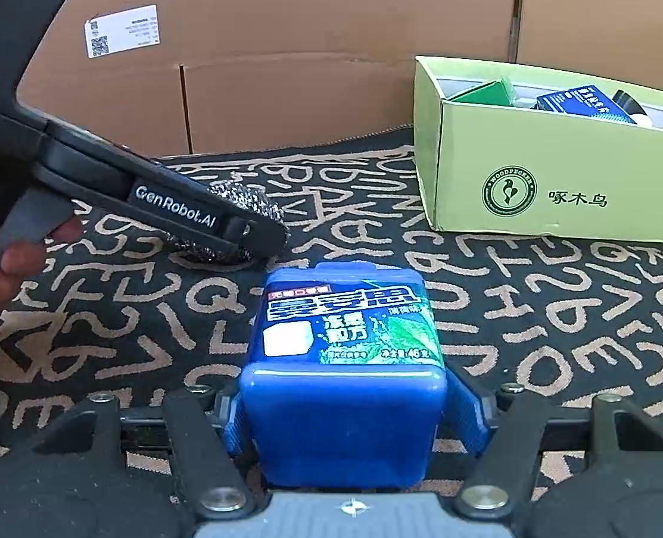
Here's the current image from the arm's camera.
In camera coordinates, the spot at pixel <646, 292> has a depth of 21.4 centimeters.
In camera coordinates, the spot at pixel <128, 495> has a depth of 5.3 centimeters.
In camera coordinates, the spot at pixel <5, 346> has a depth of 17.8 centimeters.
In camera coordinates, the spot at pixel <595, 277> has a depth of 22.9 centimeters.
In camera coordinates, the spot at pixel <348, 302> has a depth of 12.1 centimeters.
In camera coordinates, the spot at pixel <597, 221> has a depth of 24.6 centimeters.
